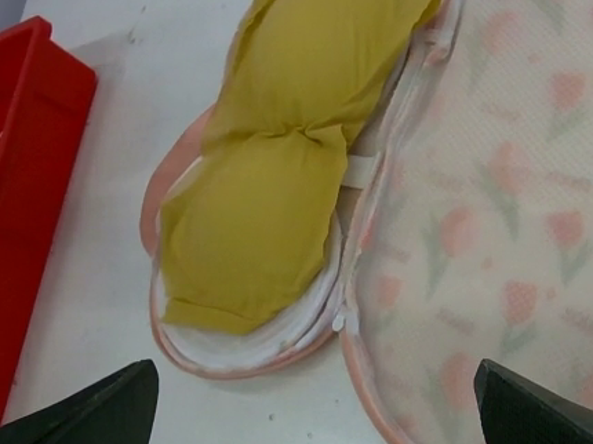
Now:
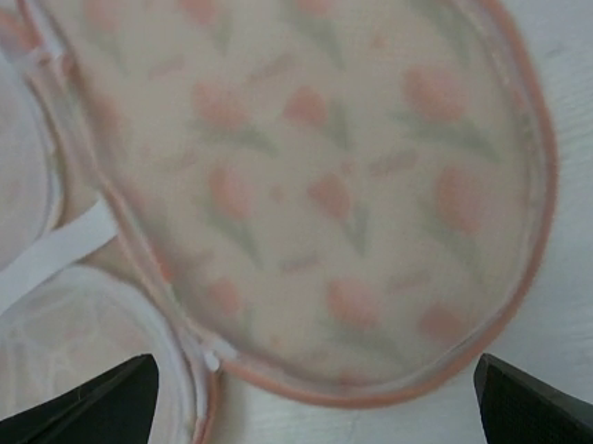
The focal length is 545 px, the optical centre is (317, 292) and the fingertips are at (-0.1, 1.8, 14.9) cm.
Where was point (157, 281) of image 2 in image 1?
[356, 242]
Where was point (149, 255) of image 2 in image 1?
[368, 221]
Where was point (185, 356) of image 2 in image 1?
[326, 302]
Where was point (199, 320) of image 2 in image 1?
[355, 290]
